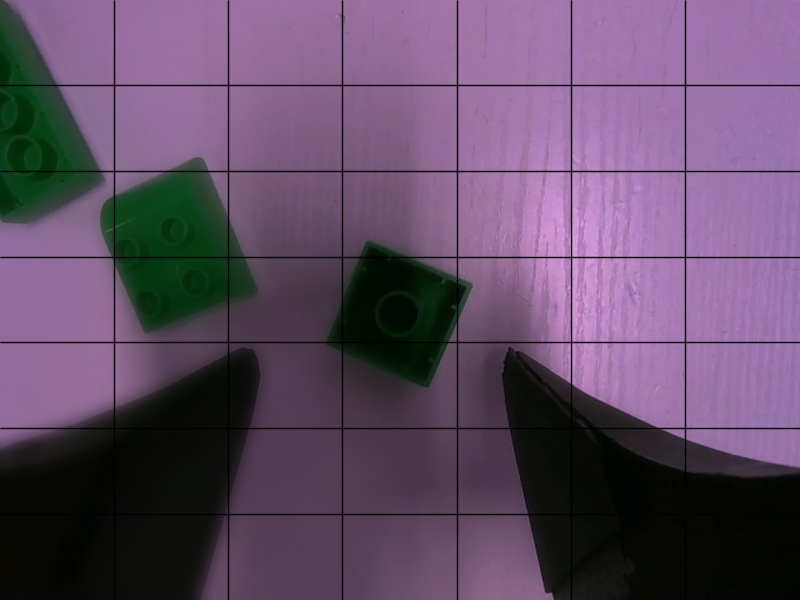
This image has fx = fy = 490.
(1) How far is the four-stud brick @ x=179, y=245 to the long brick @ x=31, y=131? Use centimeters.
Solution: 6.9 cm.
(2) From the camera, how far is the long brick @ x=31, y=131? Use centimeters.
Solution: 15.6 cm.
